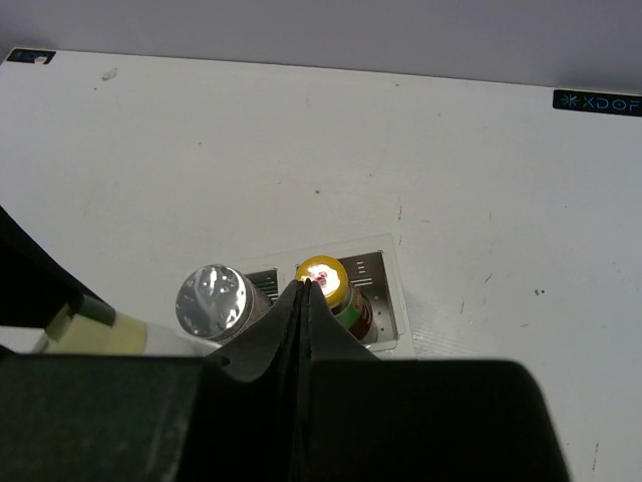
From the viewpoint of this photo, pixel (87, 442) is 1.2 in away.
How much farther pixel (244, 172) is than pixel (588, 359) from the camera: 6.6 in.
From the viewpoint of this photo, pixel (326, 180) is 20.7 in away.
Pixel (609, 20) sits 17.2 in from the camera.
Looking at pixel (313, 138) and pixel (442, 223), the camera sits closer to pixel (442, 223).
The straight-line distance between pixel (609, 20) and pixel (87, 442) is 23.4 in.
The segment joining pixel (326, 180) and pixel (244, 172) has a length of 4.7 in.
